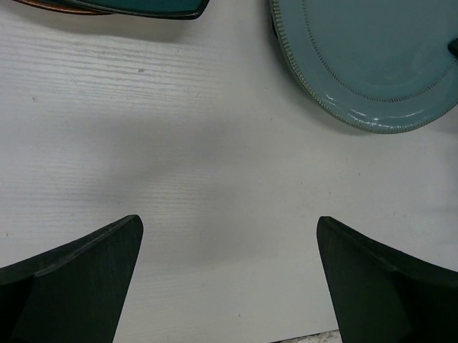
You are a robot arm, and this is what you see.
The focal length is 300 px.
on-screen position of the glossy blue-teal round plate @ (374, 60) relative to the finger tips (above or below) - Above
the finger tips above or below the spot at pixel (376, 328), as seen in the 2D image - Above
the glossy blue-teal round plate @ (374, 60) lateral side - Right
